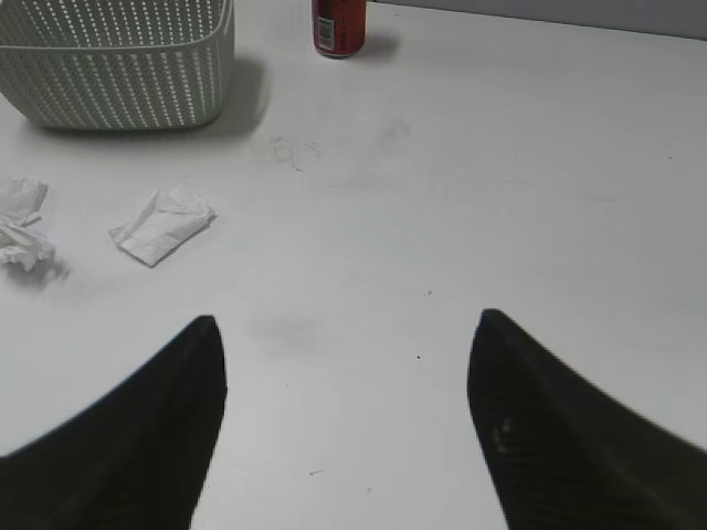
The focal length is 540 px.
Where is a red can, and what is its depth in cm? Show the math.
Pixel: (337, 25)
Edge pixels: (313, 29), (365, 29)
Apparent span = 365 - 313 = 52 px
Real span ≈ 5.3 cm
Distance = focal length * real span / apparent span = 540 * 5.3 / 52 = 55.0 cm
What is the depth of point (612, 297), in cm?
38.6
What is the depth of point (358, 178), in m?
0.46
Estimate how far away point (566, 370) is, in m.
0.09
